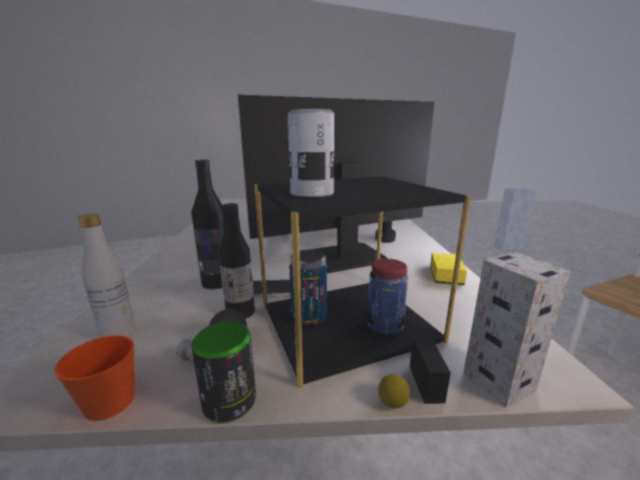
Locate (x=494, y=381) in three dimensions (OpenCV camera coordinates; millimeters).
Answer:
(245, 199, 438)

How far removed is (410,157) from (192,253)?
727 mm

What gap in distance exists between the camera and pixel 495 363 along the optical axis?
0.433 metres

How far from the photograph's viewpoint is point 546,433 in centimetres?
123.4

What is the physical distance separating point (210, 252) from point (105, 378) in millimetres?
365

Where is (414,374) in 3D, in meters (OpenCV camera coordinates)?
(0.145, 0.206, 0.478)

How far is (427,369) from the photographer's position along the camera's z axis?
422 millimetres

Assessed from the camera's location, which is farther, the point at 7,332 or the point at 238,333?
the point at 7,332

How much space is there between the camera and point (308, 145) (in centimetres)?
42.9

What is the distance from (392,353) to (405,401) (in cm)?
11.2

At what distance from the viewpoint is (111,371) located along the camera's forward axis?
15.45 inches

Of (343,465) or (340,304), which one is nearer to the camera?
(340,304)

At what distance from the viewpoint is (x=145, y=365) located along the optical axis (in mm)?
510

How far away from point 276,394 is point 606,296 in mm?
1561

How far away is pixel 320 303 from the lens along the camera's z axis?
0.578 m

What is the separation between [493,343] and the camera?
16.96 inches

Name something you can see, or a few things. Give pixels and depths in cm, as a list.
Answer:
- cup [102,387]: 39.2 cm
- box [513,325]: 40.0 cm
- jar [387,296]: 53.3 cm
- bottle [207,227]: 70.5 cm

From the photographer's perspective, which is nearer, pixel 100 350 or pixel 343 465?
pixel 100 350
